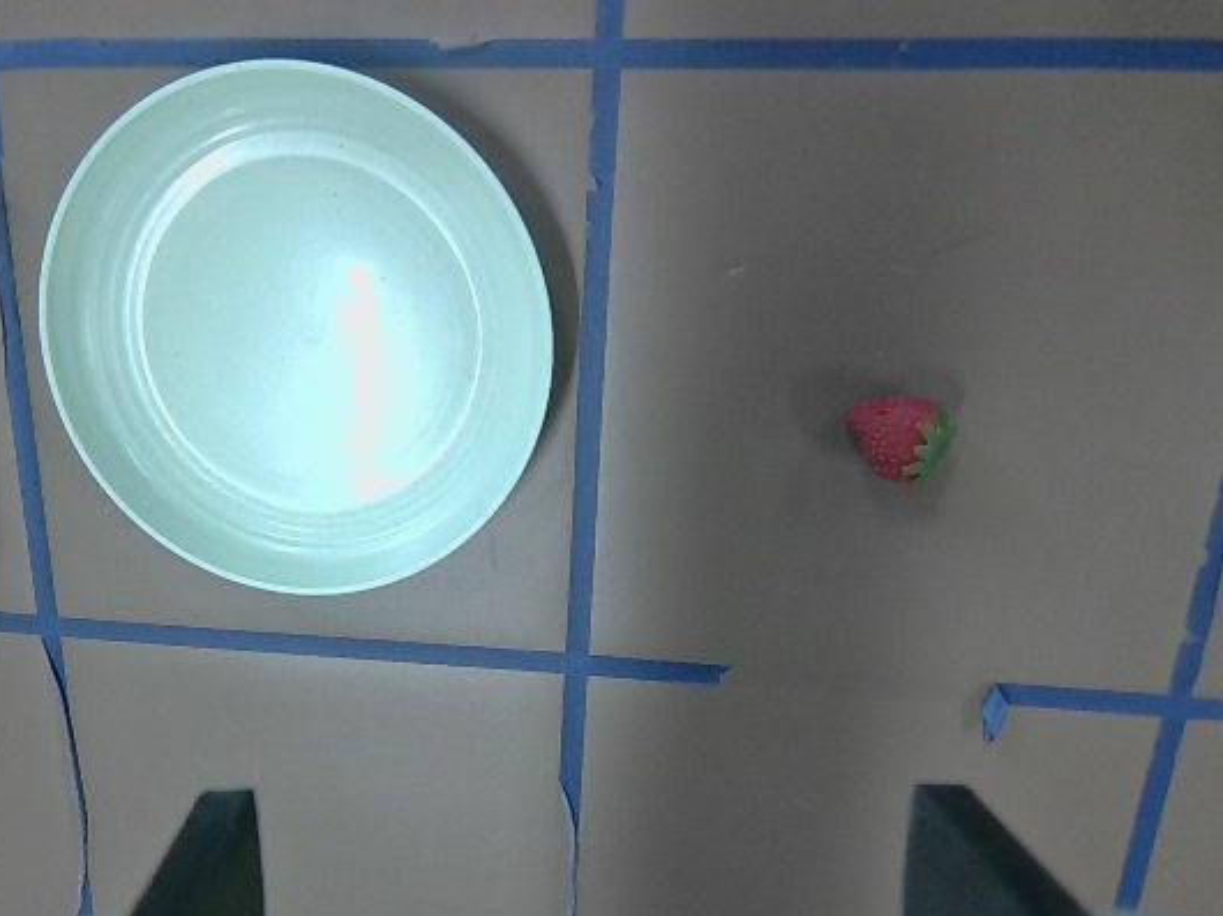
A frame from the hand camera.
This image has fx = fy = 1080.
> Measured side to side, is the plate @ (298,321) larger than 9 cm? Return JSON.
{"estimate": true}
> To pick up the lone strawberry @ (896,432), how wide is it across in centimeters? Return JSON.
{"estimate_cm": 3.1}
